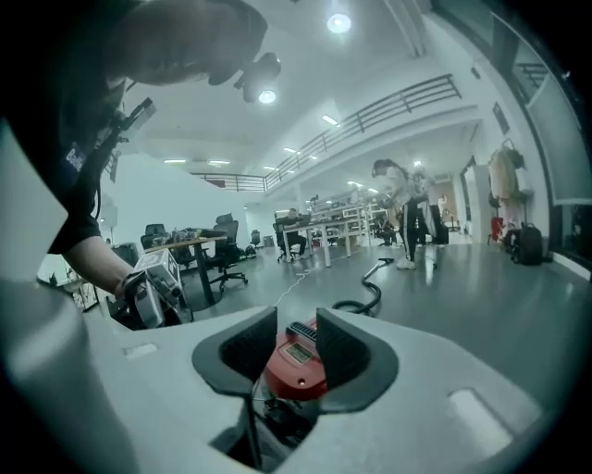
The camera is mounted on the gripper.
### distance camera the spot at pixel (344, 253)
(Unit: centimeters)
Roughly 300.8 centimeters.

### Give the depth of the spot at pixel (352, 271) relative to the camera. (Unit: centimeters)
Roughly 178.8 centimeters.

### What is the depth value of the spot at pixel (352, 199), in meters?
Roughly 3.355 meters.

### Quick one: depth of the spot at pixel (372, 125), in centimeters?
Roughly 265.3 centimeters.

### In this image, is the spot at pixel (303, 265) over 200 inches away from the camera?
No.

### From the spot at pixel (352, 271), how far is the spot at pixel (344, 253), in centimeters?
Roughly 125.9 centimeters.

